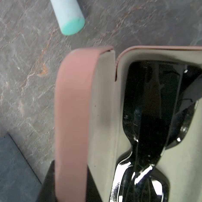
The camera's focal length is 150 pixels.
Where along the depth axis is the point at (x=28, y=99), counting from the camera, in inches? 8.0 in.
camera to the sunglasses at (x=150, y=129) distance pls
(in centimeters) 13.6 cm.
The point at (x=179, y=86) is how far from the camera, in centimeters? 12.1 cm.
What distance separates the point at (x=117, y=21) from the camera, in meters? 0.147 m.
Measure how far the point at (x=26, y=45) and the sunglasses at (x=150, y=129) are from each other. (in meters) 0.175 m.
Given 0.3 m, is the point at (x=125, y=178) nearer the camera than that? Yes.
